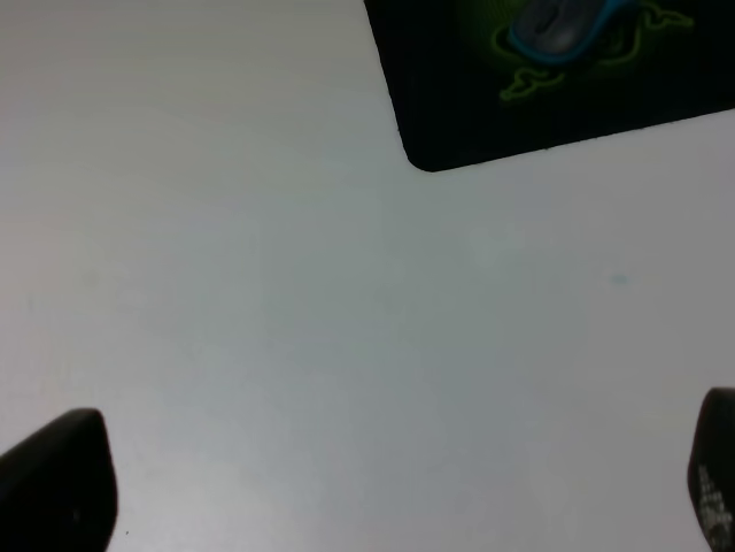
depth of the mouse (cm): 47.7
left or right from the fingertips to the mouse: right
hand-cam up/down offset from the gripper's centerline to the mouse (cm; positive means down): -4.4
